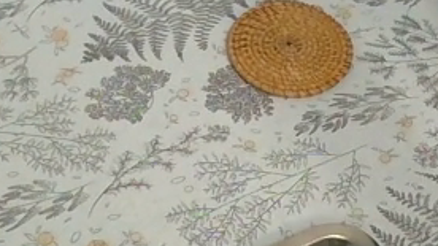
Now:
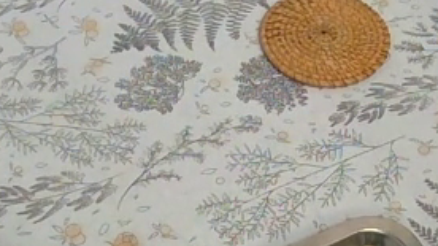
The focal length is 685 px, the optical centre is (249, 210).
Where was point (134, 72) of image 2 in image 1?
[104, 81]
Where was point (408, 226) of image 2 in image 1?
[370, 232]
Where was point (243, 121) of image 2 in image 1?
[211, 130]
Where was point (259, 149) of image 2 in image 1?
[227, 158]
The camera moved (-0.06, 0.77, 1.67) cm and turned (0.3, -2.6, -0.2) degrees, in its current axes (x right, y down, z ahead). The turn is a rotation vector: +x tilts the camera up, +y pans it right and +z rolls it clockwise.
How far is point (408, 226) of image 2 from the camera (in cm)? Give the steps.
Match in image 1: (370, 232)
Lens distortion: small
Corrected for the turn = (370, 232) rotated by (-0.3, 2.6, 0.2) degrees = (402, 236)
Shift in y = 236 - 226 = 10 px
Pixels from centre = 236 - 210 = 26 px
Depth = (focal length × move down - pixels from centre × move ahead) / shift = (685 × 0.77 - 26 × 1.67) / 10 = (527.45 - 43.42) / 10 = 484.03 / 10 = 48.4 cm
